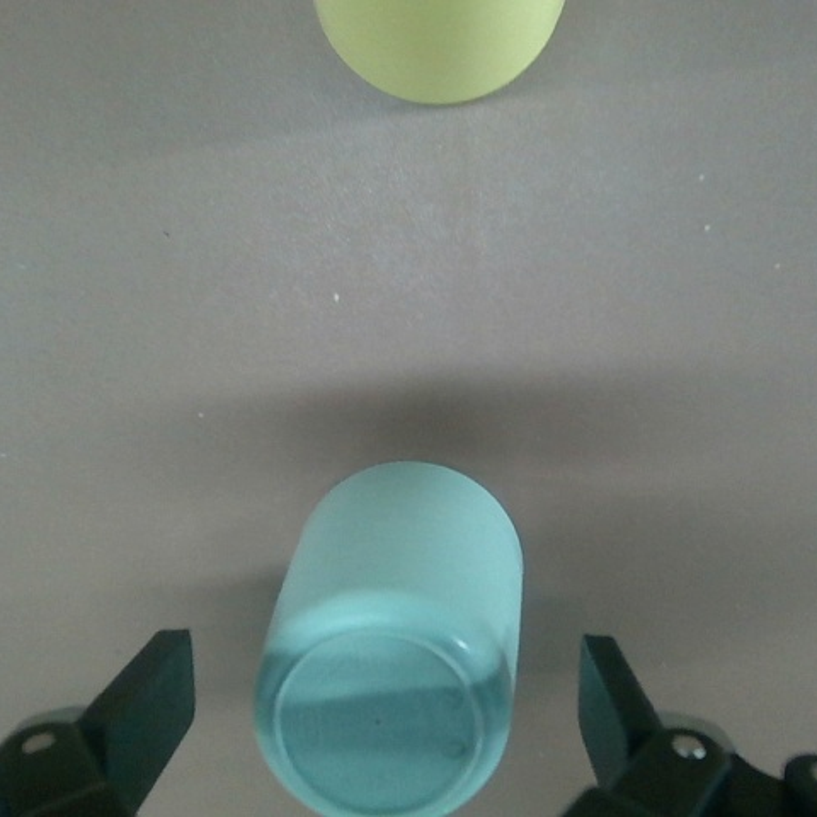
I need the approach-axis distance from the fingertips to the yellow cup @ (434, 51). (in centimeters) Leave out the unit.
1.9
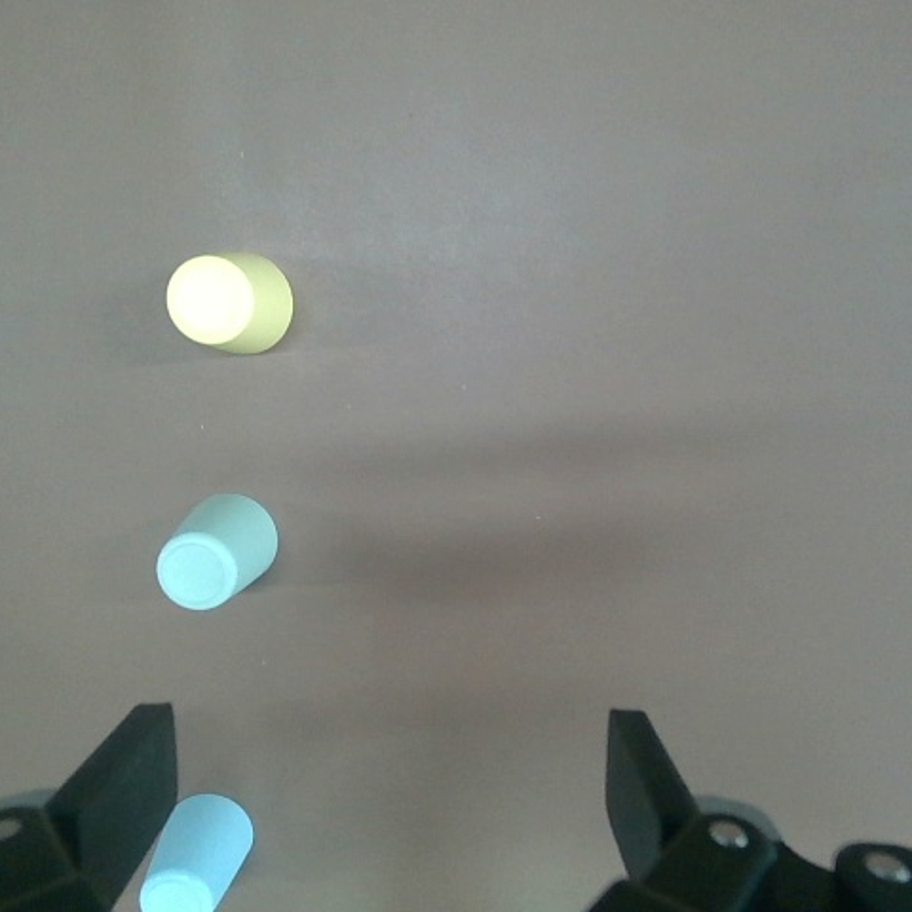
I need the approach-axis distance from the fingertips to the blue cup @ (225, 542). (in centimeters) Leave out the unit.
34.7
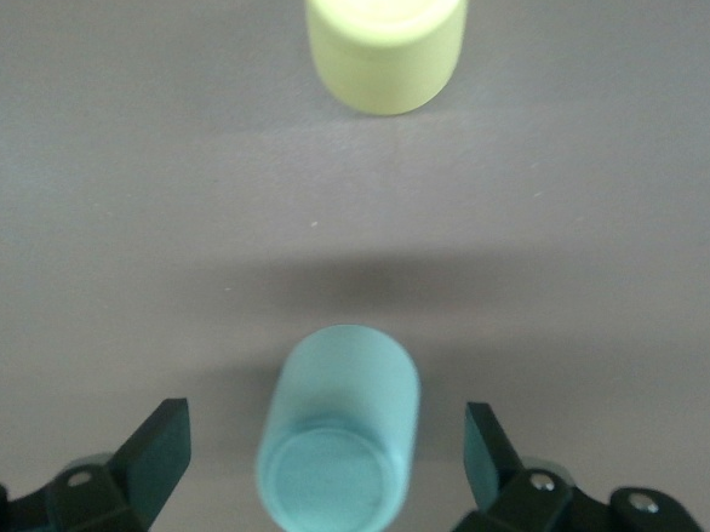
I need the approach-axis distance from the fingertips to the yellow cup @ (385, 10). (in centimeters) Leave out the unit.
0.8
